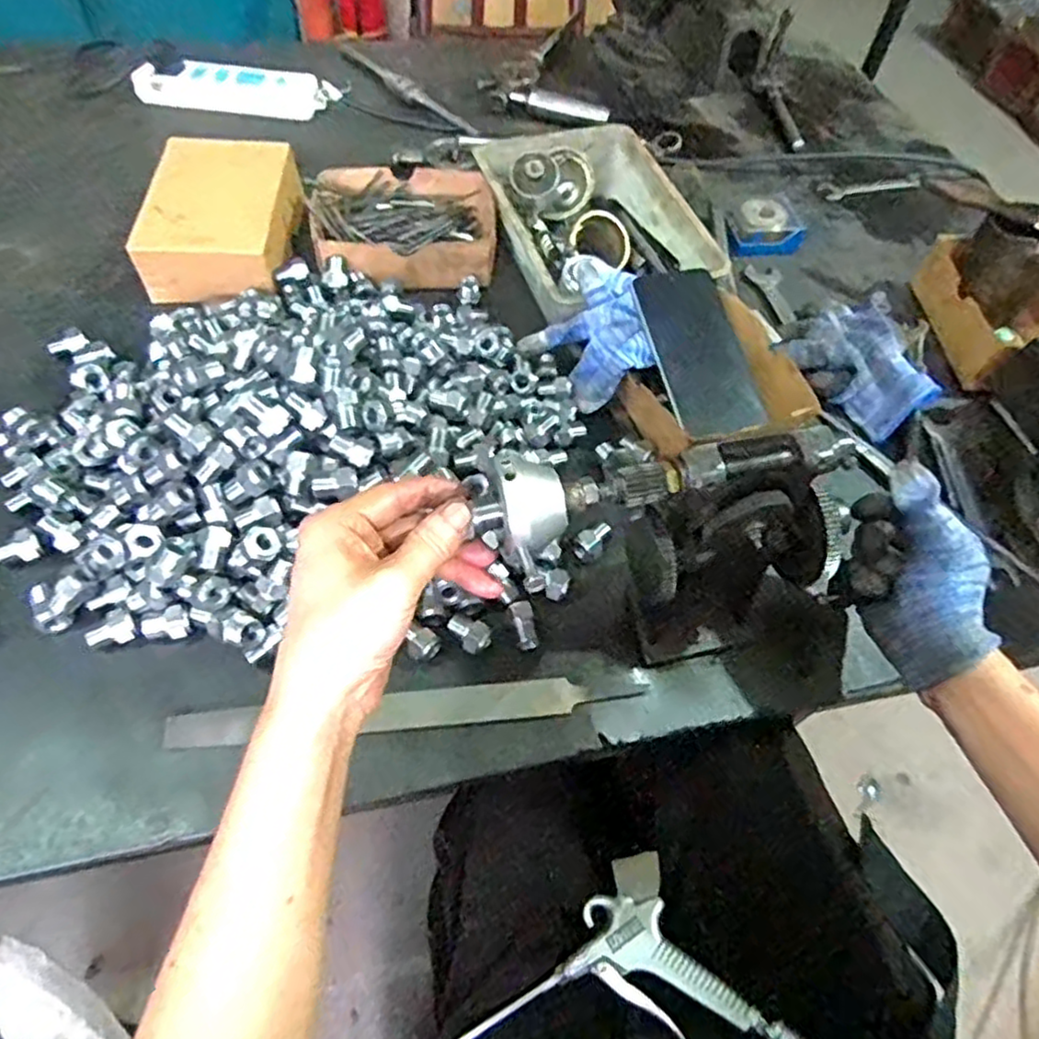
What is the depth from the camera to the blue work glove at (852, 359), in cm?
62.6
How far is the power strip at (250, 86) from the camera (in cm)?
82.0
